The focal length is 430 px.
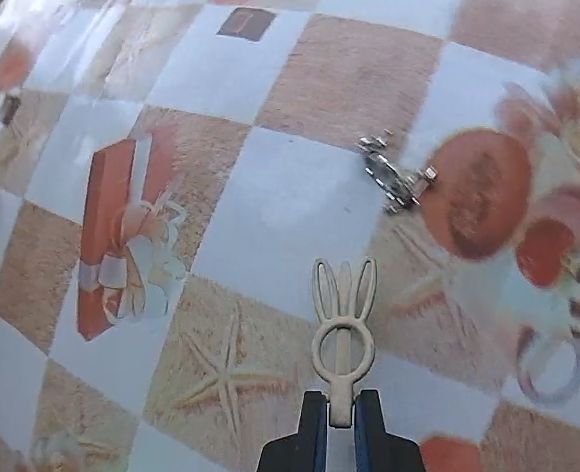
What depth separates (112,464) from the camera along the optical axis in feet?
0.536

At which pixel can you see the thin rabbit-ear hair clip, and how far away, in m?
(343, 338), 0.126 m

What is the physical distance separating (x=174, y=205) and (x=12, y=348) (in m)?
0.127

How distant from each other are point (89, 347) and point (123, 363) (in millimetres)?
23

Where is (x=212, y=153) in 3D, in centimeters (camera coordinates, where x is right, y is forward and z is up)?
(-3.4, 18.2, 3.6)

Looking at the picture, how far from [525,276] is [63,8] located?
33.6 centimetres

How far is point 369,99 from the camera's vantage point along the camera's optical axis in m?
0.168

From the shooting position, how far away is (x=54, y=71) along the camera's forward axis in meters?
0.235

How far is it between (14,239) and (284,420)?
0.184 m

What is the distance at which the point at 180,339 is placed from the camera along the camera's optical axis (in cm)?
16.6

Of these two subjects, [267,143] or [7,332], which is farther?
[7,332]

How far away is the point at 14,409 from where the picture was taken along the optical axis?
7.36 inches

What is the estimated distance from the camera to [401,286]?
14.7 cm

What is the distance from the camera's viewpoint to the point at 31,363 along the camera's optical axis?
0.188 metres

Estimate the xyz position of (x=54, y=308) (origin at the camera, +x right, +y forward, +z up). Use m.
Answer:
(-0.120, 0.190, -0.032)

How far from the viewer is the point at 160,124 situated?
195 millimetres

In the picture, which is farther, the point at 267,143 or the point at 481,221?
the point at 267,143

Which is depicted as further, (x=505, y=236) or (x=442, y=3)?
(x=442, y=3)
